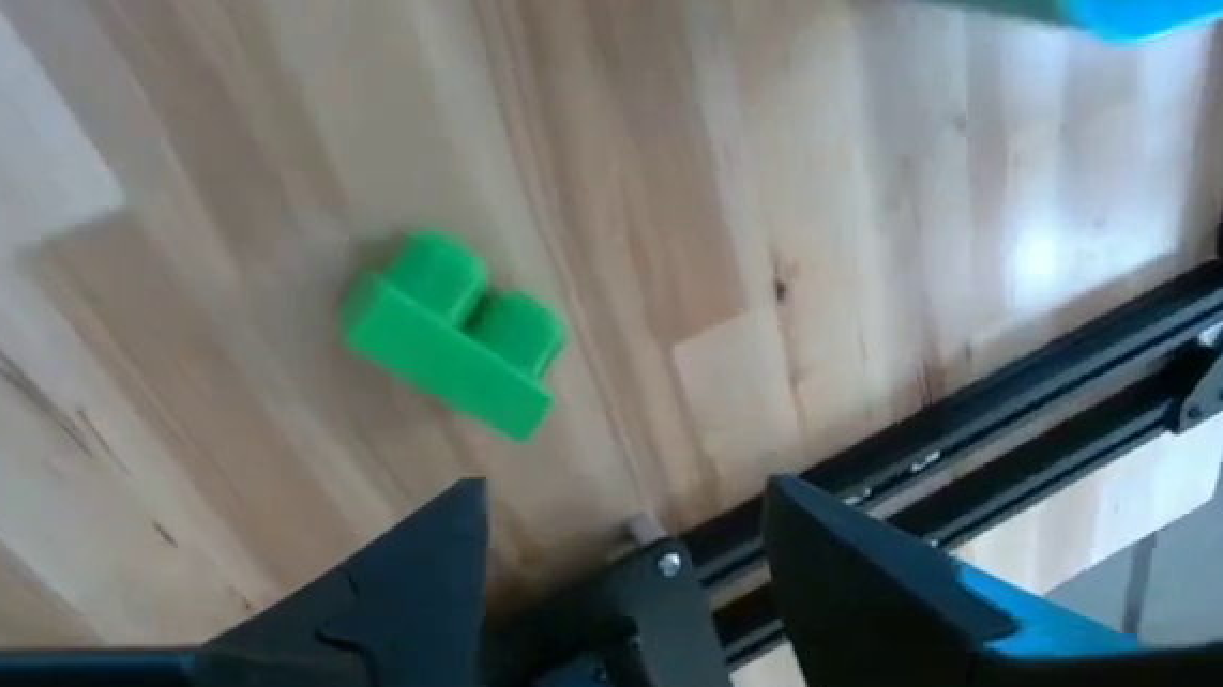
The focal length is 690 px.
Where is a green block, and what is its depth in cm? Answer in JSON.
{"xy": [457, 334], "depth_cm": 19.4}
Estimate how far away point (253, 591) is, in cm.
24.6
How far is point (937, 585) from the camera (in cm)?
6.9
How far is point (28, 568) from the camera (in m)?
0.216
